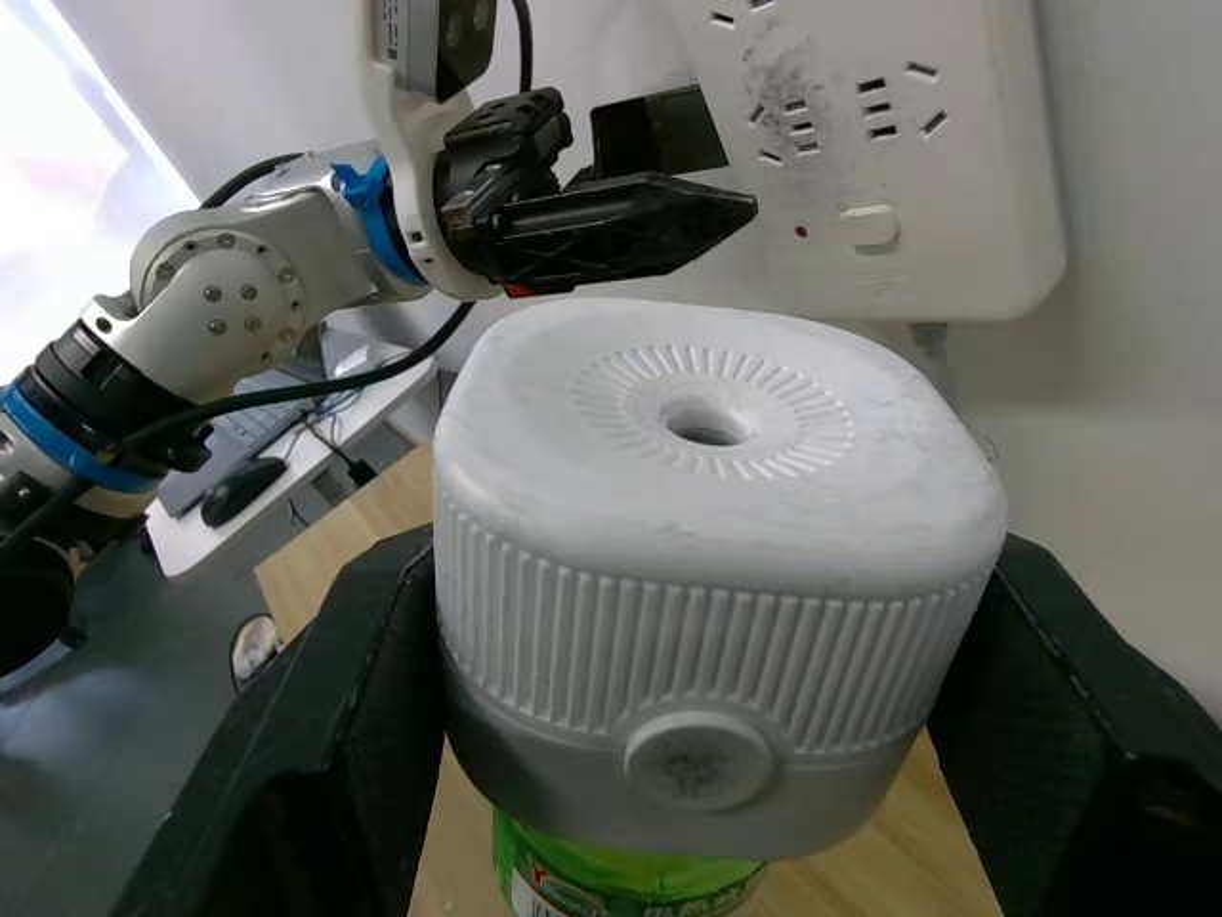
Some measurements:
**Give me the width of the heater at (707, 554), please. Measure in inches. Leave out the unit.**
2.0

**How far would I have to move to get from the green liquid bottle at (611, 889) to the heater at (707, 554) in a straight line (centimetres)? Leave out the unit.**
5.0

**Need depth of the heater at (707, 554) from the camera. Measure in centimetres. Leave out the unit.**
6.1

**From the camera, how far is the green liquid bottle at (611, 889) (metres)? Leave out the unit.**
0.086

